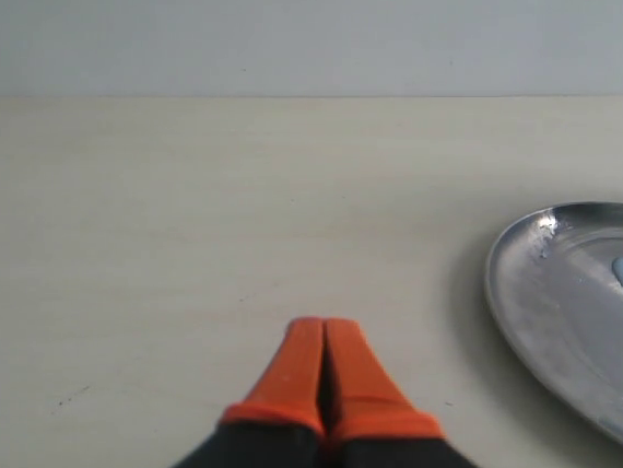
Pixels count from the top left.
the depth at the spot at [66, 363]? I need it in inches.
Looks like 13.0 inches.
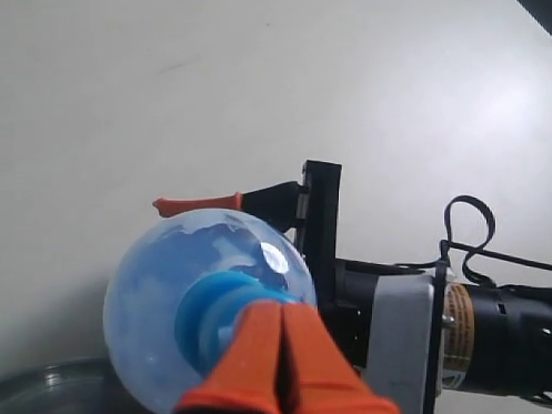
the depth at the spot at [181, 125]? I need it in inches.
Looks like 17.9 inches.
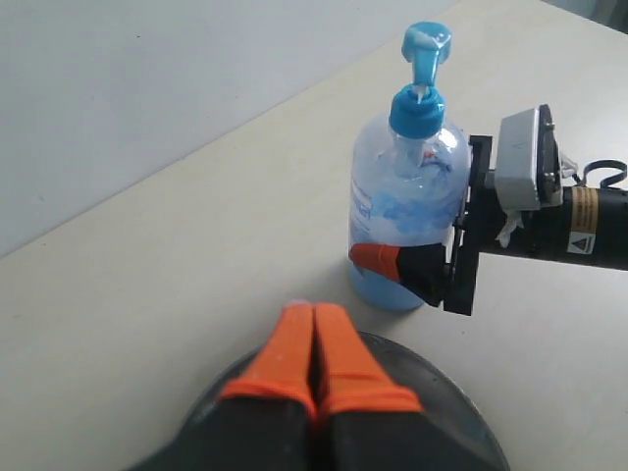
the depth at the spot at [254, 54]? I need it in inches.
Looks like 23.4 inches.
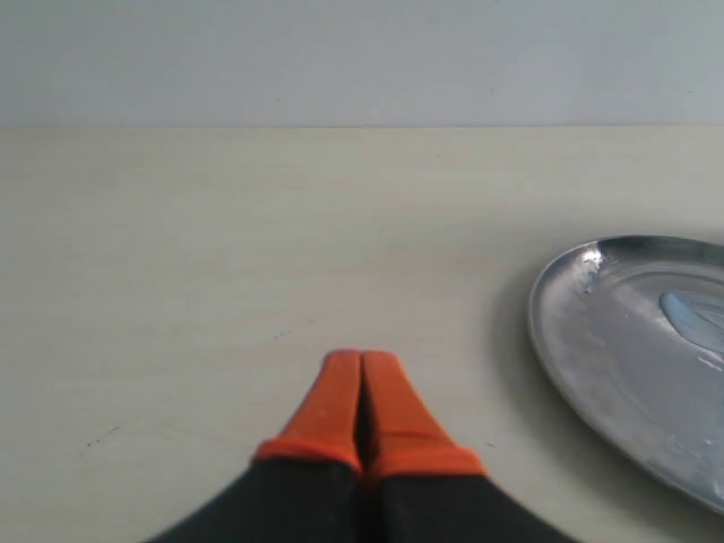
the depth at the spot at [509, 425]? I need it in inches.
Looks like 12.6 inches.
